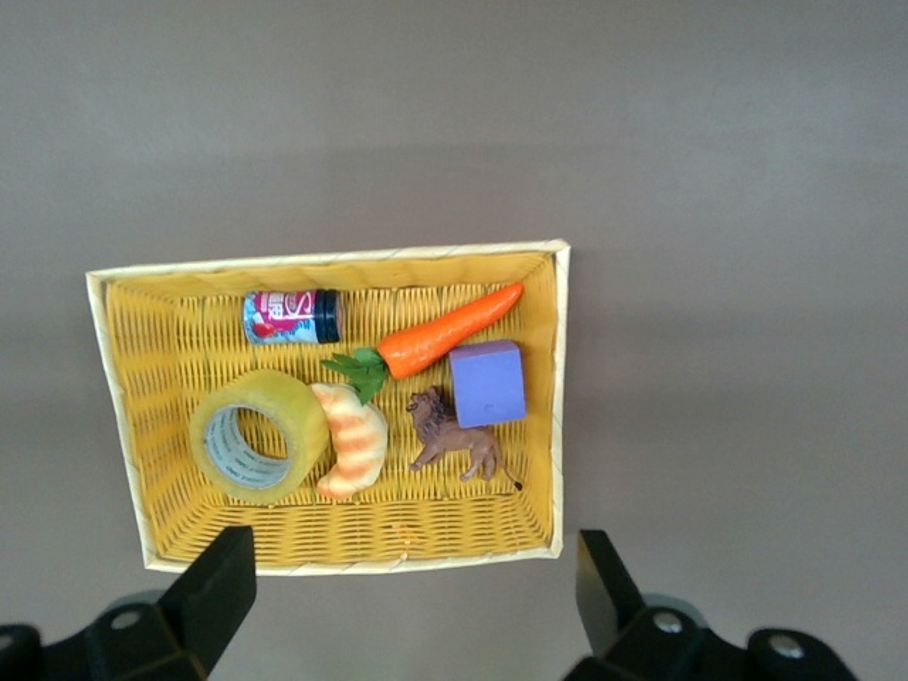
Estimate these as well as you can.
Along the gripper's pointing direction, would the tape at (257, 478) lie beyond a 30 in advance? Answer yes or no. no
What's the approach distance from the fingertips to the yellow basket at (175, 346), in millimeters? 354 mm
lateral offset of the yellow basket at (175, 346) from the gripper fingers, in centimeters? left: 25.0 cm
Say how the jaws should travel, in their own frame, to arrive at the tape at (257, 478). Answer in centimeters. left: 16.7 cm, down: 10.2 cm, forward: 32.4 cm
